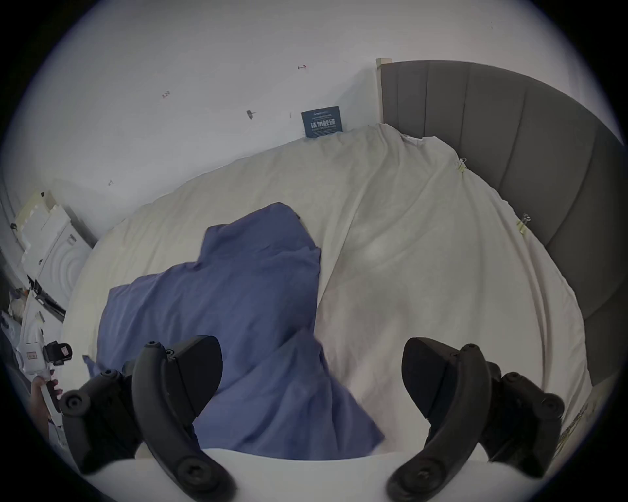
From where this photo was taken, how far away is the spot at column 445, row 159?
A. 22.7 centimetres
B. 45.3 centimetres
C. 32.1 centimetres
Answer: C
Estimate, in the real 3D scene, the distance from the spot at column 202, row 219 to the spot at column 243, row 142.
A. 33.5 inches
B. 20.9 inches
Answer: B
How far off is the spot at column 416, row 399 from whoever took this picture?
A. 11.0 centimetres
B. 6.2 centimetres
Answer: B
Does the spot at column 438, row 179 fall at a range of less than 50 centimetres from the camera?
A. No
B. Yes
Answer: B
